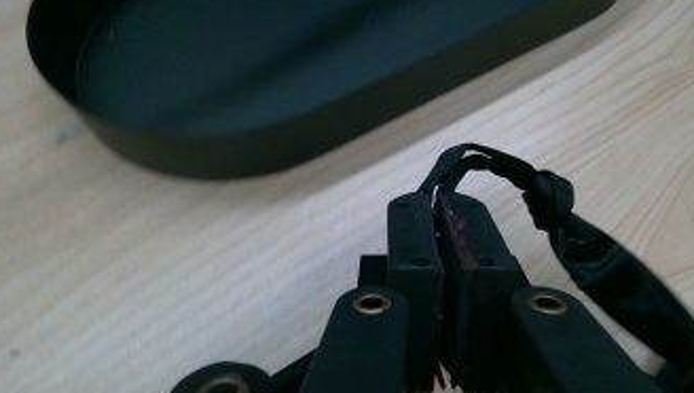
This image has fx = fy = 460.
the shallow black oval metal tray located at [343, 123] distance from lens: 175 mm
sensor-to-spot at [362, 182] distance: 179 mm
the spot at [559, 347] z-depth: 59 mm
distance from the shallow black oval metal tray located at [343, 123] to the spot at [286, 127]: 24 mm
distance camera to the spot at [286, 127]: 162 mm
